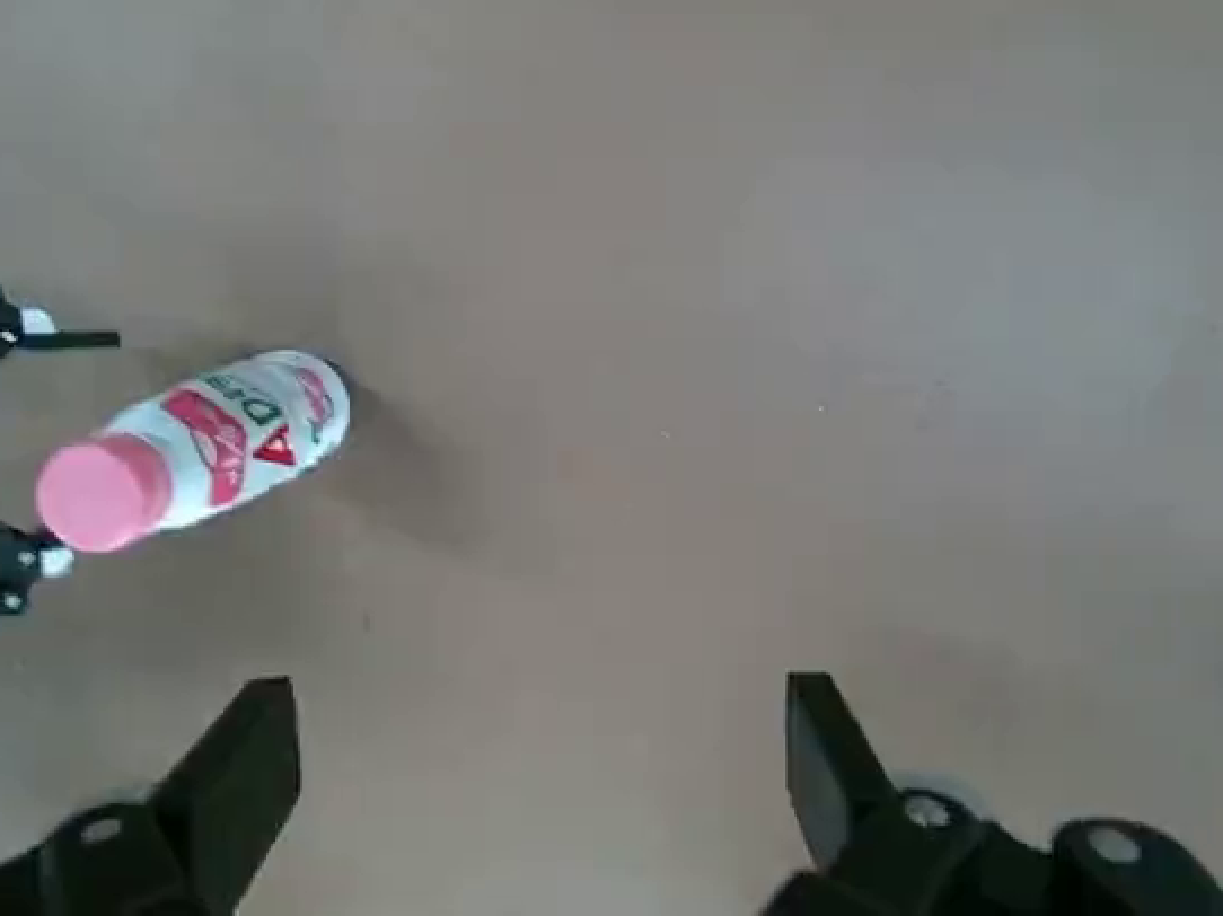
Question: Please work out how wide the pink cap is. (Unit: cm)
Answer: ~4.5 cm

